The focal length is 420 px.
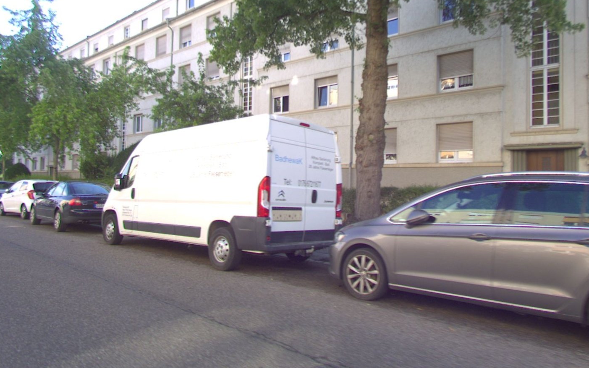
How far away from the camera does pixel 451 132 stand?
17914mm

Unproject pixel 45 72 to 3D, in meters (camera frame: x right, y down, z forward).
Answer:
(-13.40, -5.85, 22.72)

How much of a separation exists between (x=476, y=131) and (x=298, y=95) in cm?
1044

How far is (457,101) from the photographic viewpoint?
17550mm

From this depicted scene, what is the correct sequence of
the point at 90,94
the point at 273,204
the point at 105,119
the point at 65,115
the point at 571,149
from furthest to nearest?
the point at 105,119, the point at 90,94, the point at 65,115, the point at 571,149, the point at 273,204

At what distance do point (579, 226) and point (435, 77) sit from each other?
620 inches

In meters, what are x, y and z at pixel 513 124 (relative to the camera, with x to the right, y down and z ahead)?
(8.64, -2.28, 16.17)

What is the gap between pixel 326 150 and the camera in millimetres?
7386

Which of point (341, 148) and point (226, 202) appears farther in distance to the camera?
point (341, 148)

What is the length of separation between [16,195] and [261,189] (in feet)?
47.6

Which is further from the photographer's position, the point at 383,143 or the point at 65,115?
the point at 65,115

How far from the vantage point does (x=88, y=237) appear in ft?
36.1

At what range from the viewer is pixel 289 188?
21.6 feet

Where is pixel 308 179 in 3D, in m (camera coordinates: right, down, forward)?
(0.24, -0.07, 6.95)

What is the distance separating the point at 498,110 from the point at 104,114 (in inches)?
864

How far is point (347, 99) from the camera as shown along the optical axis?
70.5ft

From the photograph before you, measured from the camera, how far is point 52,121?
2326 centimetres

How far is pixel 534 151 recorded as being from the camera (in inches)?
633

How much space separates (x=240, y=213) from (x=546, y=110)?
1431cm

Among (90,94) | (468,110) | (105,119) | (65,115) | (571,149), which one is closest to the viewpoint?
(571,149)

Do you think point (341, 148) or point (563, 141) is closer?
point (341, 148)

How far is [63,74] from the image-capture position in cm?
2515

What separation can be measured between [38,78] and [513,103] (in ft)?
93.1
